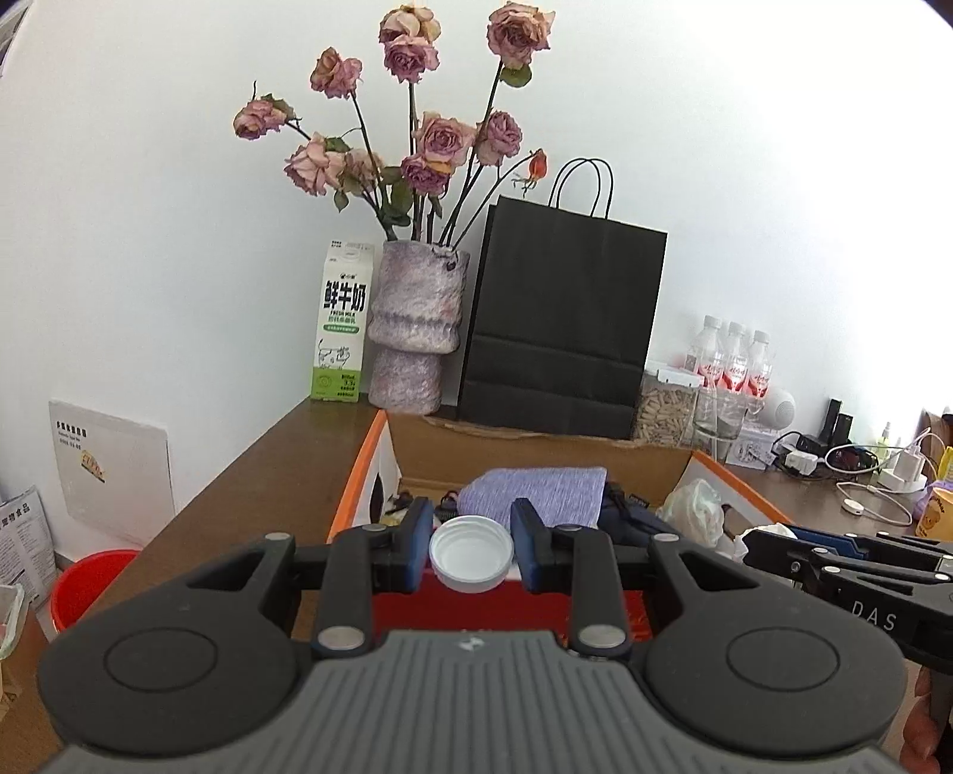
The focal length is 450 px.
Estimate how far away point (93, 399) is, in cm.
71.8
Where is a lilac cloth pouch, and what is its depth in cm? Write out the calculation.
Location: (564, 495)
Endpoints: (457, 500), (601, 497)
Apparent size = √((601 - 457)² + (500 - 497)²) = 144 px
Real size ≈ 9.7 cm
Distance = focal length × real size / apparent size = 450 × 9.7 / 144 = 30.3 cm
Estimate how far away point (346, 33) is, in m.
0.567
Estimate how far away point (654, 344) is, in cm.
72.2
